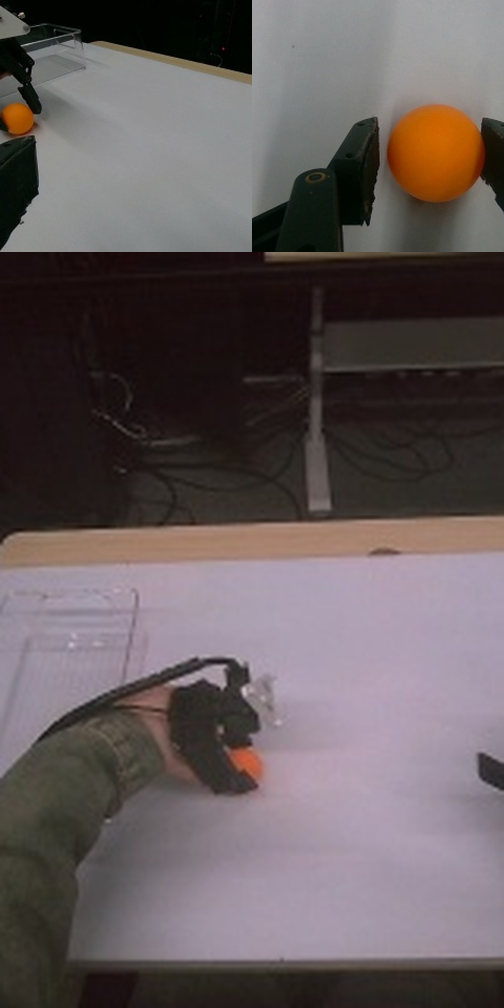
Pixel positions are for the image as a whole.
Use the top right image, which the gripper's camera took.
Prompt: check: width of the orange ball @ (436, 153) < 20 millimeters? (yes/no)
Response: no

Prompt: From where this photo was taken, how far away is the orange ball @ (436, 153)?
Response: The camera is 0.075 meters from the orange ball @ (436, 153).

